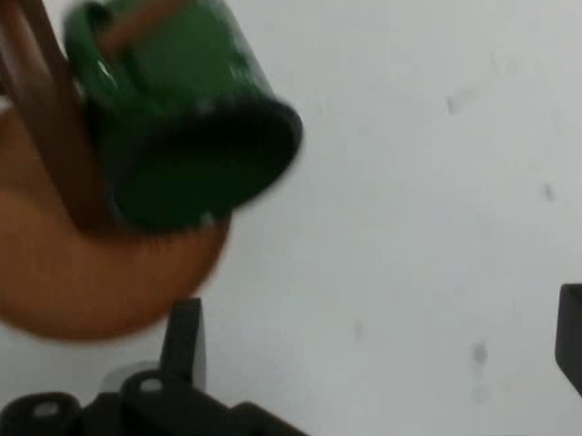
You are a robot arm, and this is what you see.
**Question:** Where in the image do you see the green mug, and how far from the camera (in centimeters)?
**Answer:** (x=182, y=125), 30.9 cm

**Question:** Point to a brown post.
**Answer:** (x=17, y=31)

